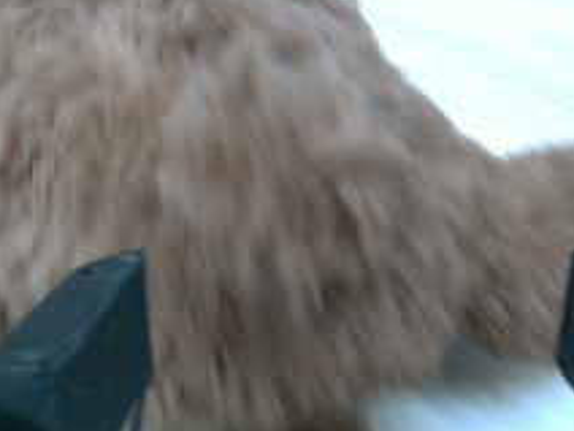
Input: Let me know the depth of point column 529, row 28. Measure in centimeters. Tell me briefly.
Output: The camera sees point column 529, row 28 at a depth of 30.4 centimeters.
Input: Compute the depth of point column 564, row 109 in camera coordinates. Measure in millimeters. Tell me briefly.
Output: Point column 564, row 109 sits 274 millimeters from the camera.
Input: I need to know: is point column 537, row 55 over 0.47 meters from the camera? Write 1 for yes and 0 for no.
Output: 0
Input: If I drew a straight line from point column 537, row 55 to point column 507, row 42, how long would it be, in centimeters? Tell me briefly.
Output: The 3D distance between point column 537, row 55 and point column 507, row 42 comes to 1.7 centimeters.
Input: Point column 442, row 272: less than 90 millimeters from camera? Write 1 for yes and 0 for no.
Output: 0
